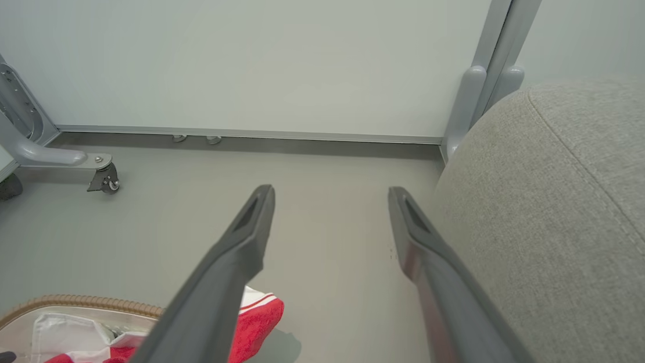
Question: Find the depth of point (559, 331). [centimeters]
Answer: roughly 16.1 centimeters

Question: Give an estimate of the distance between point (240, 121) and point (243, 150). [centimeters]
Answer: roughly 10.8 centimeters

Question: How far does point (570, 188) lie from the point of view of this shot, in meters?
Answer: roughly 0.185 meters

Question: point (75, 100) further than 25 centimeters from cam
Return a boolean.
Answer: true

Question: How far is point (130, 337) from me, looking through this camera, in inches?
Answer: roughly 12.7 inches

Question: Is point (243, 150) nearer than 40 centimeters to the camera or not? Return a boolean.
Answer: false

